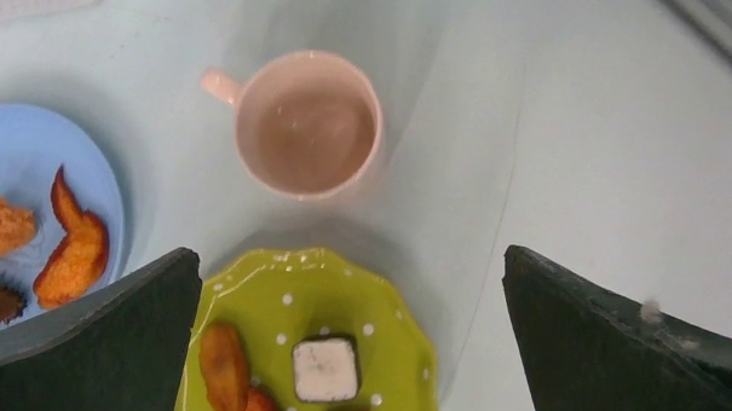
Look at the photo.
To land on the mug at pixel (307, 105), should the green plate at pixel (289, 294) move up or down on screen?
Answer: up
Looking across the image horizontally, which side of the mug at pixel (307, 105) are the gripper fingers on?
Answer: right
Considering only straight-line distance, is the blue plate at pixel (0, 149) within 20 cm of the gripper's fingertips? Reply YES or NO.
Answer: NO
